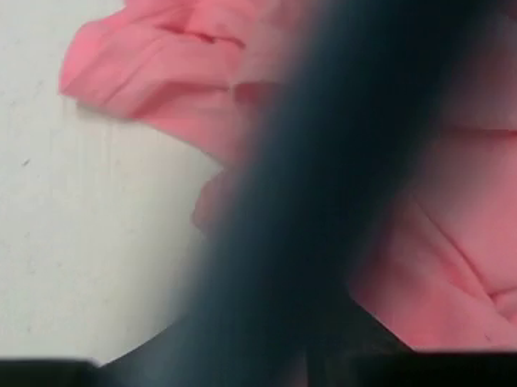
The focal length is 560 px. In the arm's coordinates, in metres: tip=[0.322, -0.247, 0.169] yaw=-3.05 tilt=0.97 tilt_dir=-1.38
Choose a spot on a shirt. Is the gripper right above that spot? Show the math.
Shirt: at (487, 184)
Going straight down, the gripper lands at: (341, 258)
Gap right in the image ≈ 0.072 m
Gap up in the image ≈ 0.035 m
Image right, in the arm's axes = (cos(yaw), sin(yaw)) = (cos(-3.05), sin(-3.05)) = (-0.996, -0.091)
Image up, in the arm's axes = (-sin(yaw), cos(yaw)) = (0.091, -0.996)
Move = gap right · image right + gap up · image up = 0.072 · (-0.996, -0.091) + 0.035 · (0.091, -0.996) = (-0.069, -0.041) m
Goal = tip + move = (0.322, -0.247) + (-0.069, -0.041) = (0.253, -0.288) m
Length of the move = √((-0.069)² + (-0.041)²) = 0.080 m
Lined up (within 0.02 m)? 0.080 ≥ 0.02, so no
